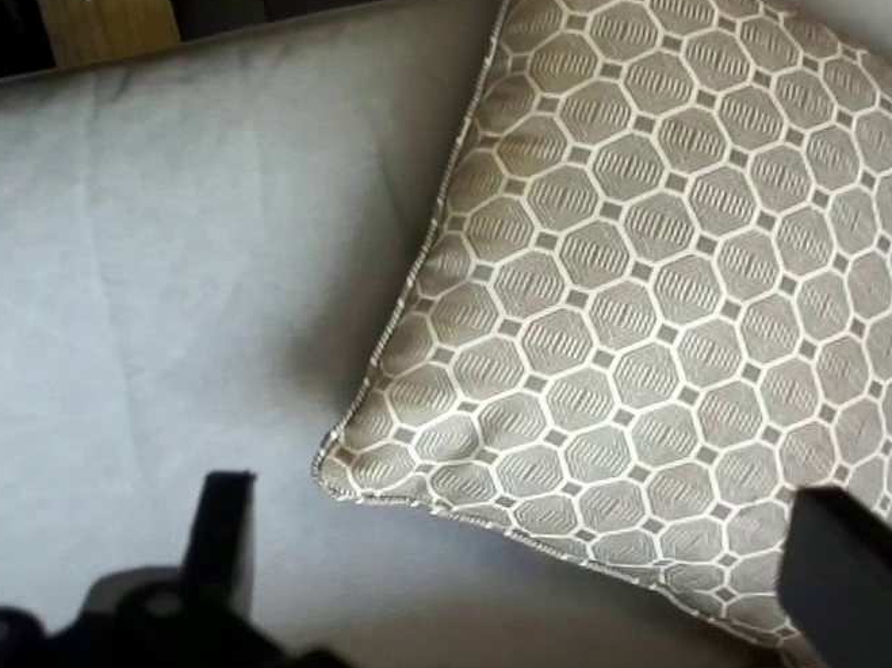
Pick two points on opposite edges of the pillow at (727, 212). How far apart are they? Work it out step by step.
Real size ≈ 42.7 cm
Edges: (586, 569), (805, 15)
Apparent size = √((805 − 586)² + (569 − 15)²) = 596 px
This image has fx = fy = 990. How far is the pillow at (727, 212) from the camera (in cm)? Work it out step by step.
Distance = focal length × real size / apparent size = 990 × 42.7 / 596 = 70.9 cm
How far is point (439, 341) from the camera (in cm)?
69.4
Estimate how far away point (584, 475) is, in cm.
70.3
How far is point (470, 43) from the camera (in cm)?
79.9
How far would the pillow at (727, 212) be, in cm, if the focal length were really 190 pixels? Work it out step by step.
Distance = focal length × real size / apparent size = 190 × 42.7 / 596 = 13.6 cm
